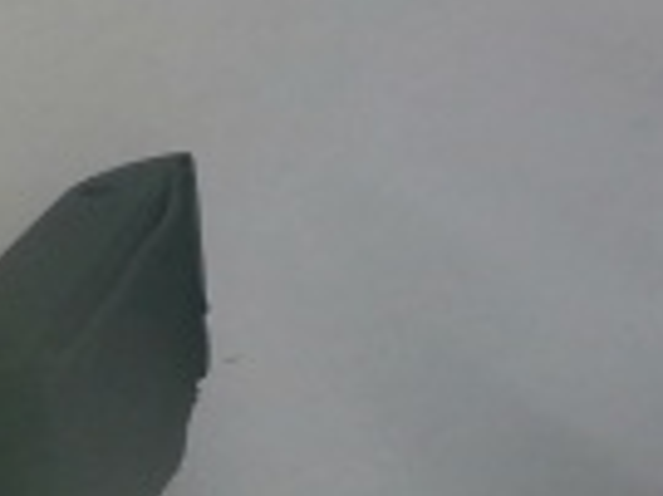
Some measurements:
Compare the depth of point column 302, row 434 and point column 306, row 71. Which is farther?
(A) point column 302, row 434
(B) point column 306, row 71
B
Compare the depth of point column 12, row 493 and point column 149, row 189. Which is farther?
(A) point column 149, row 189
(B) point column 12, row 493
A
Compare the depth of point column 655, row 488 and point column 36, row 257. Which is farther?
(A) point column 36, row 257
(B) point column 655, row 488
B
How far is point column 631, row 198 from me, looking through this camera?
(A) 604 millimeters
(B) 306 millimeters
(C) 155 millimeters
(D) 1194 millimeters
C
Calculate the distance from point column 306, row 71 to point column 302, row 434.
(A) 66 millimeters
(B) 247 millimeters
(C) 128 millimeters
A
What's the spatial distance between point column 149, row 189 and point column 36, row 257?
13 millimeters
